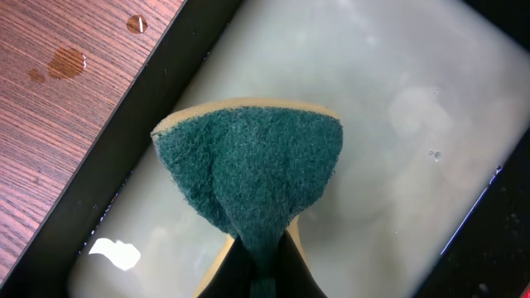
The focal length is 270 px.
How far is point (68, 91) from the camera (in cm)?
14.0
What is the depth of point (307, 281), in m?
0.062
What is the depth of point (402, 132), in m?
0.150
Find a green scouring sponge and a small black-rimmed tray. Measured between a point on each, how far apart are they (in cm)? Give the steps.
Green scouring sponge: at (248, 161), depth ≈ 7.5 cm
Small black-rimmed tray: at (431, 98), depth ≈ 14.9 cm
Offset in the image plane ≈ 10.3 cm
Depth offset = 14.9 − 7.5 = 7.4 cm
Total distance = √(offset in the image plane² + depth offset²) = √(10.3² + 7.4²) = 12.7 cm
